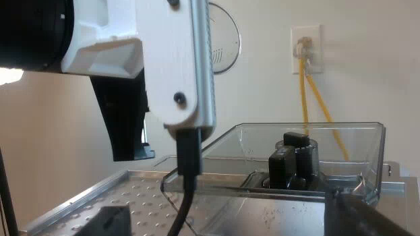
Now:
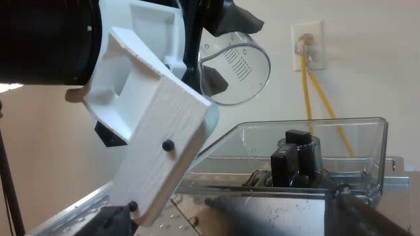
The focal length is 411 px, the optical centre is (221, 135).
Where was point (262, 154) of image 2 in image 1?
[259, 155]
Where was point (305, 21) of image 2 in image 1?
[304, 25]
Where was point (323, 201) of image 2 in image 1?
[320, 203]
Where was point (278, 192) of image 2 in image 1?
[275, 194]
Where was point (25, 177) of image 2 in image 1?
[20, 172]
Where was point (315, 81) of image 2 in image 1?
[312, 85]
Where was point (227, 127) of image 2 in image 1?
[224, 127]
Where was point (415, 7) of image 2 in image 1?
[414, 14]
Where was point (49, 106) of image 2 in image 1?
[46, 102]
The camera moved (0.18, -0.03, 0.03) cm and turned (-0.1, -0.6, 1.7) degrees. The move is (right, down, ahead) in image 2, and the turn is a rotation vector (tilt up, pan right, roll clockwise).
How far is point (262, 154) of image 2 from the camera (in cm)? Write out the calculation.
Same point in image 1: (259, 155)
Lens distortion: small
With the camera's turn undone = (259, 155) rotated by (0.1, 0.6, -1.7) degrees = (264, 153)
Parallax in x = 264 - 262 = 2 px, too small to triangulate
Depth by eye ~ 39.7 cm
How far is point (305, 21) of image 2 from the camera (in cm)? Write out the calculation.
Same point in image 1: (304, 25)
Lens distortion: small
With the camera's turn undone = (304, 25) rotated by (0.1, 0.6, -1.7) degrees = (305, 22)
Parallax in y = 22 - 21 = 1 px, too small to triangulate
Depth by eye ~ 104.8 cm
